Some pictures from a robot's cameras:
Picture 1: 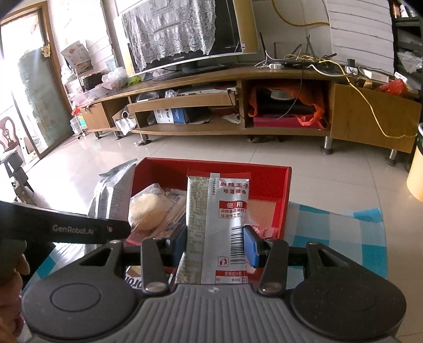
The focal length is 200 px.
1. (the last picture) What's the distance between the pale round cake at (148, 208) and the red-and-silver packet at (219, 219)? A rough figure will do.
approx 17 cm
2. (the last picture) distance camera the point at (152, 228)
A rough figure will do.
28 cm from the camera.
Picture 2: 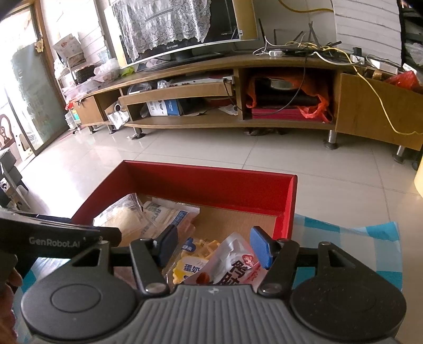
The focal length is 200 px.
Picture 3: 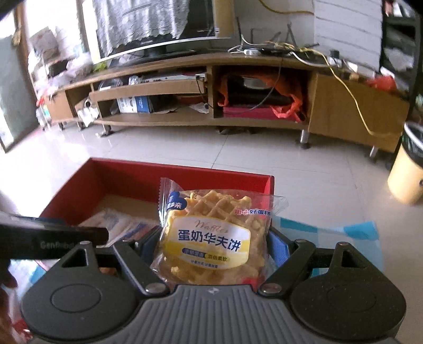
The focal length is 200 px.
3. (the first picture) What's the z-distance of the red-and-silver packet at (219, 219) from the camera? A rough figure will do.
Approximately 15 cm.
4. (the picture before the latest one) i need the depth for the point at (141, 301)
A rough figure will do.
Roughly 5 cm from the viewpoint.
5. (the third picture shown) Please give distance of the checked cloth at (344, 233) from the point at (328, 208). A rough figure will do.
About 40 cm, straight-line.
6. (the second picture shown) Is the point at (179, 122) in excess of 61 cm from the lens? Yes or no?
yes
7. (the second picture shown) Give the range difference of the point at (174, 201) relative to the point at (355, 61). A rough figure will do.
Something like -22 cm.
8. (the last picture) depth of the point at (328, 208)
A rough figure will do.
Looks like 59 cm.
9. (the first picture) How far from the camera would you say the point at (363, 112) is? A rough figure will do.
Depth: 57 cm.
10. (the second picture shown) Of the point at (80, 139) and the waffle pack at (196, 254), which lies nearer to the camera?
The waffle pack at (196, 254), it seems.
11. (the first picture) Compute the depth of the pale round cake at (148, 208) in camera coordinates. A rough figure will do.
Approximately 28 cm.
